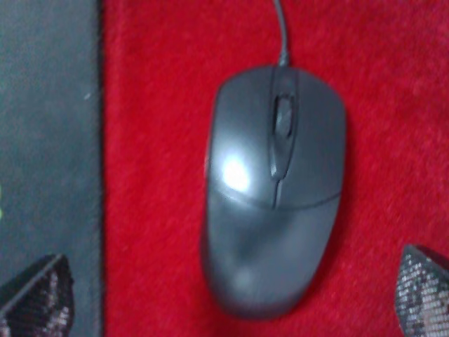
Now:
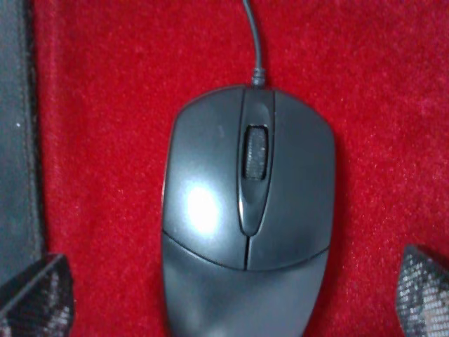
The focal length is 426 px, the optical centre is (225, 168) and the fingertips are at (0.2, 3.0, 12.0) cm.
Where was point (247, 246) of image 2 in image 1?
[276, 188]
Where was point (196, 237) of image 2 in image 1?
[234, 183]
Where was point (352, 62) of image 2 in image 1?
[358, 49]
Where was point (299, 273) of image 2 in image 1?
[316, 213]
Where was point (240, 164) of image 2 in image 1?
[271, 125]
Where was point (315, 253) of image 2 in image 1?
[329, 196]
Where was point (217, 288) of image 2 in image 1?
[250, 227]
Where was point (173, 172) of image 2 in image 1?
[217, 132]
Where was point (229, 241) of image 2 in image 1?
[262, 185]
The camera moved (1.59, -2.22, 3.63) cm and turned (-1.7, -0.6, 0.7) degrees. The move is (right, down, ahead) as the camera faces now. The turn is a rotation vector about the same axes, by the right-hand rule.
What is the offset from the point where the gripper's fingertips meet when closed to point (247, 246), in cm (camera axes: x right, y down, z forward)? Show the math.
Match in image 1: (276, 188)
Lens distortion: small
With the camera's turn undone = (276, 188) rotated by (1.7, 0.6, -0.7) degrees = (281, 175)
Shift in y = 175 - 246 = -71 px
Pixels from centre = 175 - 168 = 7 px
Depth = (focal length * move down - pixels from centre * move ahead) / shift = (426 * (-2.22) - 7 * 3.63) / (-71) = (-945.72 - 25.41) / (-71) = -971.13 / (-71) = 13.7 cm
Right of the camera = (x - centre x) * depth / focal length = (247 - 225) * 13.7 / 426 = 0.7 cm
Down from the camera = (y - centre y) * depth / focal length = (246 - 168) * 13.7 / 426 = 2.5 cm
From the fingertips = (right, down, depth) - fingertips = (0.7, 2.5, 13.7) - (0.2, 3.0, 12.0) = (0.5, -0.5, 1.7) cm
Would the fingertips close on that exact spot? no
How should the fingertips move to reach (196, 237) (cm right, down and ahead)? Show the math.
Match in image 1: (234, 183)
Lens distortion: small
With the camera's turn undone = (234, 183) rotated by (1.7, 0.6, -0.7) degrees = (239, 170)
Shift in y = 170 - 237 = -67 px
Pixels from centre = 170 - 168 = 2 px
Depth = (focal length * move down - pixels from centre * move ahead) / shift = (426 * (-2.22) - 2 * 3.63) / (-67) = (-945.72 - 7.26) / (-67) = -952.98 / (-67) = 14.2 cm
Right of the camera = (x - centre x) * depth / focal length = (196 - 225) * 14.2 / 426 = -1.0 cm
Down from the camera = (y - centre y) * depth / focal length = (237 - 168) * 14.2 / 426 = 2.3 cm
From the fingertips = (right, down, depth) - fingertips = (-1.0, 2.3, 14.2) - (0.2, 3.0, 12.0) = (-1.2, -0.7, 2.2) cm
Would the fingertips close on that exact spot? no
